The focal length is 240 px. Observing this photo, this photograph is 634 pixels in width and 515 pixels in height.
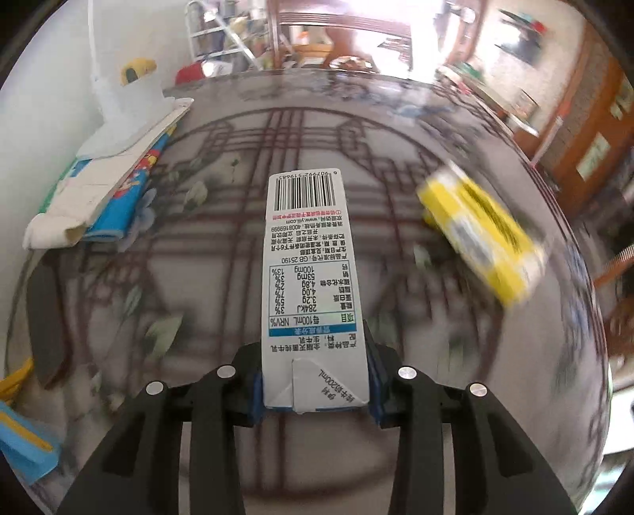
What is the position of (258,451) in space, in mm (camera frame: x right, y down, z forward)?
(-36, 114, 116)

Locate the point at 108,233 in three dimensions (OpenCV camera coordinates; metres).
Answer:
(-0.205, -0.033, 0.173)

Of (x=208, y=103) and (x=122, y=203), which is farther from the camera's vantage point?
(x=208, y=103)

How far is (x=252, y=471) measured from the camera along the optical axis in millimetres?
108

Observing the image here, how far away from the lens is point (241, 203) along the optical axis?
0.673 feet

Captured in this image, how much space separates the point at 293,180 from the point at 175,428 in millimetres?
117

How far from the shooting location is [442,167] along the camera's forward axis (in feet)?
0.805

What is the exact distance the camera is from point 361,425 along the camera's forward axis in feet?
0.414

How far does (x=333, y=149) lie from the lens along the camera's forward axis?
247 mm

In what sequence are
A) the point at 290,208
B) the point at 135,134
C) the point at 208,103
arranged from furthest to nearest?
the point at 208,103
the point at 135,134
the point at 290,208

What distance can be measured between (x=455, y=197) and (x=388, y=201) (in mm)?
66

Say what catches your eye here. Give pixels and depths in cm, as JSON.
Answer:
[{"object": "patterned table", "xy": [392, 435], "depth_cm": 12.2}]

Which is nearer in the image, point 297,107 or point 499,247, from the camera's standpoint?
point 499,247

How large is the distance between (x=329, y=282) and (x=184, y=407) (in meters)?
0.071

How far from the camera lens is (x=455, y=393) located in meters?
0.067

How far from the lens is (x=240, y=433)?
121 mm

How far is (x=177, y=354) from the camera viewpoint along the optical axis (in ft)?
0.466

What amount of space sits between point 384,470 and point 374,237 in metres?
0.174
